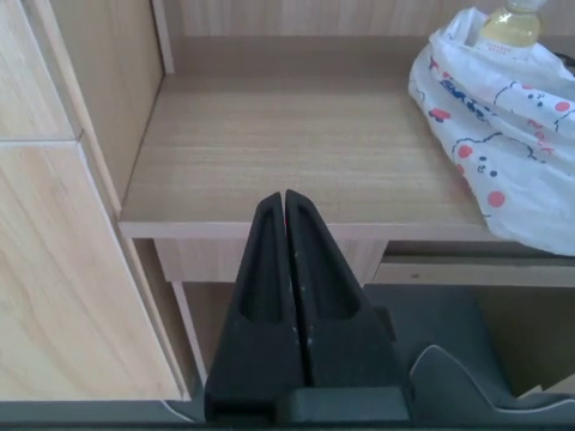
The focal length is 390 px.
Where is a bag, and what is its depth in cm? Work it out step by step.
Pixel: (530, 126)
Edge pixels: (484, 215), (569, 72)
Apparent size = sqrt((569 - 484)^2 + (215 - 72)^2) = 166 px
Actual size: about 16.6 cm
Distance = focal length * actual size / apparent size = 390 * 16.6 / 166 = 39.0 cm
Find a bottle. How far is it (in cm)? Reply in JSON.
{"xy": [509, 35], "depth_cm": 45.6}
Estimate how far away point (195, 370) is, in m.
0.92
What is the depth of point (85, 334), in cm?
63.1
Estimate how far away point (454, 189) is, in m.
0.48
